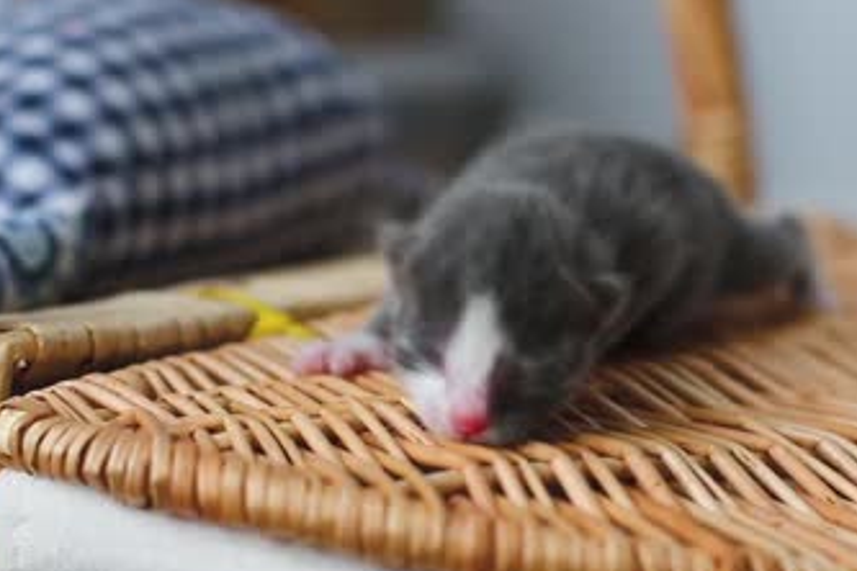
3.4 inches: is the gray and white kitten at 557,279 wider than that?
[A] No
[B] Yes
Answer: A
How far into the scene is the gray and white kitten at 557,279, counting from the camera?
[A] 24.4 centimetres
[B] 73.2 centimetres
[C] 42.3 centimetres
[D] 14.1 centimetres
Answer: C
